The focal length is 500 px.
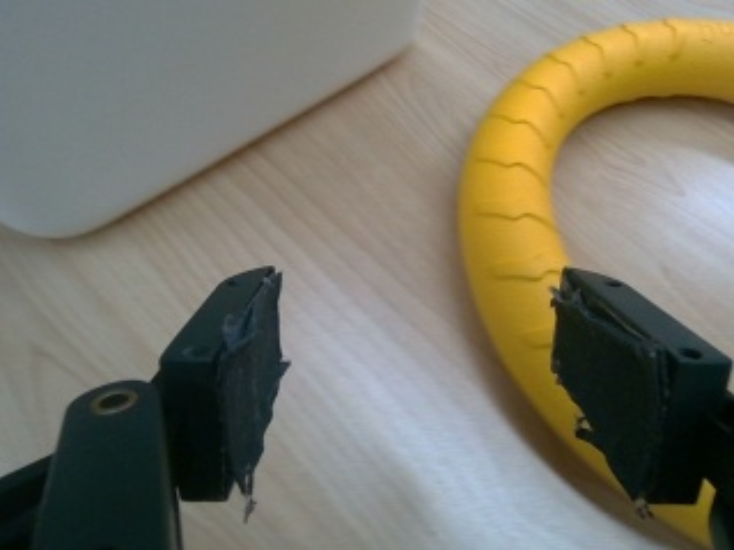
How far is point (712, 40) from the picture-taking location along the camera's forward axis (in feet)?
0.865

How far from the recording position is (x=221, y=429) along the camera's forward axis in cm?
7.1

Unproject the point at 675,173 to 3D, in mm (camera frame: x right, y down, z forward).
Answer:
(167, -55, 266)

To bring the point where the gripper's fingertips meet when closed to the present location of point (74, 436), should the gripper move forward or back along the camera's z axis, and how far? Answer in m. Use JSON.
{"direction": "back", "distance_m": 0.052}

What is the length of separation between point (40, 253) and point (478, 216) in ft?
0.629

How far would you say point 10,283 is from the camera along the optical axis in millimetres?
214

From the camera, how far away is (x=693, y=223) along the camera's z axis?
9.83 inches

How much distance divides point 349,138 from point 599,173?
0.134m

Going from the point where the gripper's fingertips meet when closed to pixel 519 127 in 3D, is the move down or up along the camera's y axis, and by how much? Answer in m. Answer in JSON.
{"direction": "up", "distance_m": 0.072}

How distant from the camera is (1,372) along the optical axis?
0.642 ft

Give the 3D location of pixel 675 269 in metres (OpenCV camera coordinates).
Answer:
(0.148, -0.003, 0.236)

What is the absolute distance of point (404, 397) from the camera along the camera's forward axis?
7.82 inches

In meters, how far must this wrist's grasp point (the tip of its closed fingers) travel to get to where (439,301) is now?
0.110

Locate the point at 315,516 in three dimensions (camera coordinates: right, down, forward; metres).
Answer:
(-0.018, 0.086, 0.176)

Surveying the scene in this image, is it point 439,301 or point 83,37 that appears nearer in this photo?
point 83,37

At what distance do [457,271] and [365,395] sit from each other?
0.071m

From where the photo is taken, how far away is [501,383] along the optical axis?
0.203 metres

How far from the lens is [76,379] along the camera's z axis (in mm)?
196

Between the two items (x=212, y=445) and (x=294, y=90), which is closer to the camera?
(x=212, y=445)

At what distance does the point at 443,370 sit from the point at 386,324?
3.1cm

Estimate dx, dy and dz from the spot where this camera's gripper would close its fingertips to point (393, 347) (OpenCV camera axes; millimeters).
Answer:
(0, 24, 97)

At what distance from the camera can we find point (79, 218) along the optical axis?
0.212 metres

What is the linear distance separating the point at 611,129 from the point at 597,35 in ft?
0.169

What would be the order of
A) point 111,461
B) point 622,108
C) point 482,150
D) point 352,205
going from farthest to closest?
point 622,108
point 352,205
point 482,150
point 111,461

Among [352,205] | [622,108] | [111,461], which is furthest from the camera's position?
[622,108]

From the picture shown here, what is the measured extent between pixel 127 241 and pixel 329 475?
0.137 m
